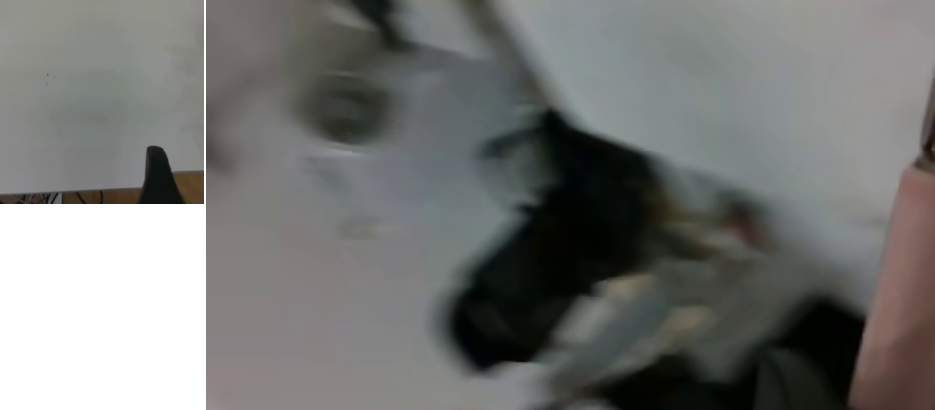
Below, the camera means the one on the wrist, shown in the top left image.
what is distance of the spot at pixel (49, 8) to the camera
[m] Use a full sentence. In this image, the depth of the spot at pixel (49, 8) is roughly 0.603 m.
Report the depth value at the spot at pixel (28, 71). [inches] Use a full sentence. The spot at pixel (28, 71) lies at roughly 21.2 in from the camera.
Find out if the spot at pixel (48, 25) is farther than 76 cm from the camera no
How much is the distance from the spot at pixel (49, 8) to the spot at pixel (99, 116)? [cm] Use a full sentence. The direct distance between the spot at pixel (49, 8) and the spot at pixel (99, 116) works out to 28.6 cm.
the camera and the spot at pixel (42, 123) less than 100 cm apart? yes
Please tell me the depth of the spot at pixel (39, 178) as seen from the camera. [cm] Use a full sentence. The distance between the lens and the spot at pixel (39, 178) is 45.3 cm.
